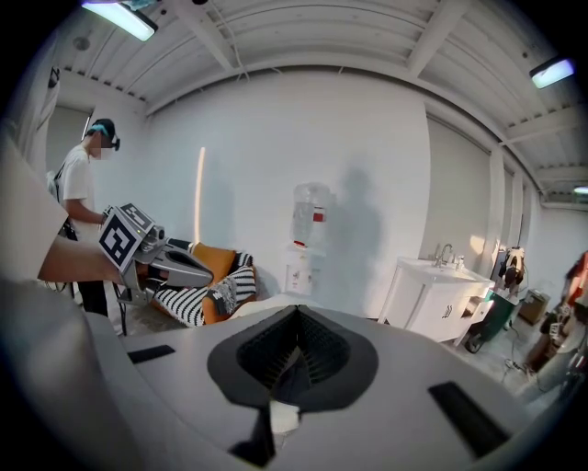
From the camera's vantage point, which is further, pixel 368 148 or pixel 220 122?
pixel 220 122

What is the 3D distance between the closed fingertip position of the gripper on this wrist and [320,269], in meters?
0.878

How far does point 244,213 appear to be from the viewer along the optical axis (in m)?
1.296

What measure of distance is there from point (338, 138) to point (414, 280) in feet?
4.450

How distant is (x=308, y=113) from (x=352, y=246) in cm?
130.3

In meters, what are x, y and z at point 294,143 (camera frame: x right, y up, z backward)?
(-0.010, 0.850, -1.118)

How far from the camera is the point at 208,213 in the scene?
1360mm

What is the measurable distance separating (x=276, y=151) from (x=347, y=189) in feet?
2.419

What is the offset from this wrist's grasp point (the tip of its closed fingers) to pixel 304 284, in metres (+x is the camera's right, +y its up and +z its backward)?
(0.074, -0.302, -0.895)

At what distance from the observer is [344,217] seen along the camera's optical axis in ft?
3.823

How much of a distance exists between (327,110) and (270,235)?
1.302m

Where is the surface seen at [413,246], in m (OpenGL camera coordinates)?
(1.142, -0.088, -1.103)

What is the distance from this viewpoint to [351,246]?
1.194 metres

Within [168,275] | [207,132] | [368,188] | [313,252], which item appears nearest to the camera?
[168,275]

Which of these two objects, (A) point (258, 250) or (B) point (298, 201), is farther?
(A) point (258, 250)

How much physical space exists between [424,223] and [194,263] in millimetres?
1666

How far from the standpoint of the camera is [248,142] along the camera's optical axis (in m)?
1.174

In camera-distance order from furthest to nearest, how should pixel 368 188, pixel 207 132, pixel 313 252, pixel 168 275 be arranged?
pixel 207 132 → pixel 368 188 → pixel 313 252 → pixel 168 275

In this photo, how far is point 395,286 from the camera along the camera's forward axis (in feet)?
3.677

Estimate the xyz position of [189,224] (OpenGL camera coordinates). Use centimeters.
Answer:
(-126.1, 14.4, -142.0)

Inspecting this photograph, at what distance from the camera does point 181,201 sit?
1389mm

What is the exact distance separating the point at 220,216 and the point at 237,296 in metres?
0.842

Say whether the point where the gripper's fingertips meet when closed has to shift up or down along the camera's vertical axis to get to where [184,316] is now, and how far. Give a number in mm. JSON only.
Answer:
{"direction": "down", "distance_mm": 532}

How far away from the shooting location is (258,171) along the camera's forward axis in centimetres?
121.0

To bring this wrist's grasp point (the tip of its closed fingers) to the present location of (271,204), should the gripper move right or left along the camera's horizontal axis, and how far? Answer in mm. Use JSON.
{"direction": "left", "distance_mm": 214}

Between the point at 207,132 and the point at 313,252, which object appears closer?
the point at 313,252

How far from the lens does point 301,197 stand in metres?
0.940
